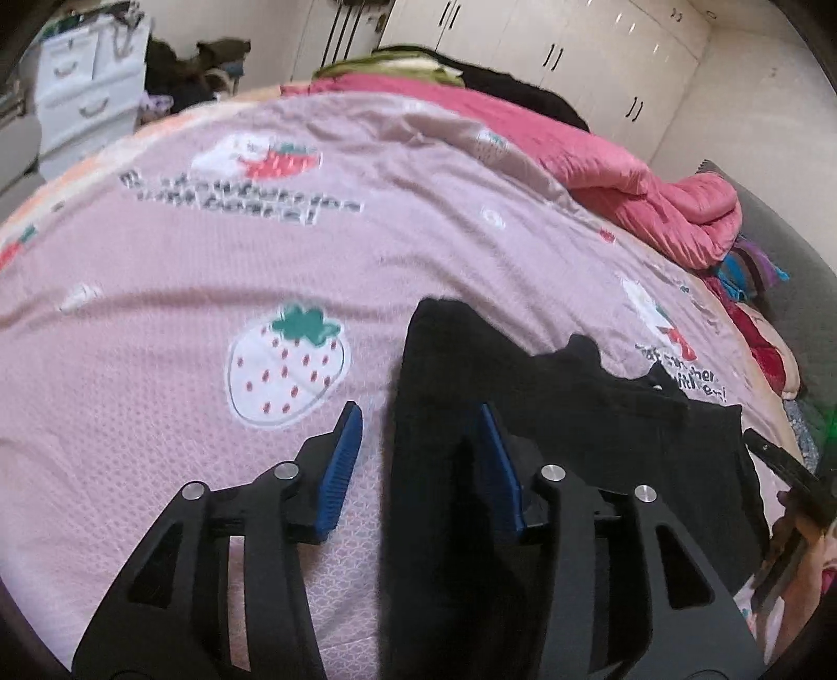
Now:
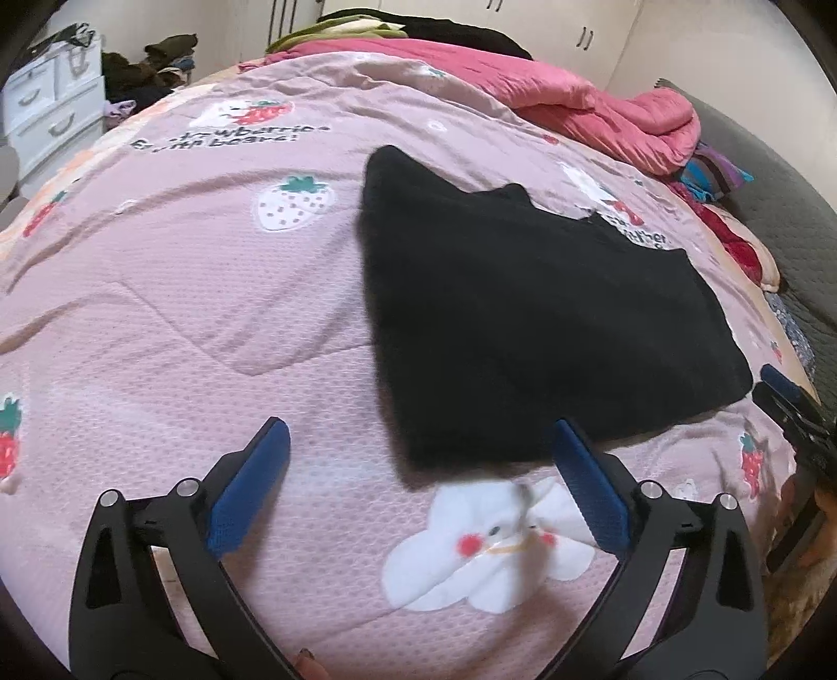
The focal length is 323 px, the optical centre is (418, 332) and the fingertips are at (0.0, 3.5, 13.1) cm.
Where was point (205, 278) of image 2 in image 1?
[155, 490]
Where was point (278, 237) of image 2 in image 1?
[258, 441]
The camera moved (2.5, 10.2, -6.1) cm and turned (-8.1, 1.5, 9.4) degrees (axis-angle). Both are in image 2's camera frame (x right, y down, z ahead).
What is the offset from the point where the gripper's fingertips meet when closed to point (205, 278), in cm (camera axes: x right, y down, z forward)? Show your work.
In image 1: (155, 490)
Lens distortion: too large to triangulate
Depth: about 15.5 cm
Right of the camera: about -12.3 cm
Down from the camera: about -3.1 cm
Offset = (right, down, depth) - fingertips = (-12.3, -3.1, 15.5) - (0.0, 3.5, 13.1) = (-12.3, -6.6, 2.4) cm
Is that point where the fingertips would close? no
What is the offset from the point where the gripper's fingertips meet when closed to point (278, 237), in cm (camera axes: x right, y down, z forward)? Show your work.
In image 1: (258, 441)
Lens distortion: too large to triangulate
Depth: about 18.7 cm
Right of the camera: about -9.0 cm
Down from the camera: about -6.1 cm
Offset = (right, down, depth) - fingertips = (-9.0, -6.1, 18.7) - (0.0, 3.5, 13.1) = (-9.0, -9.6, 5.6) cm
Is that point where the fingertips would close? no
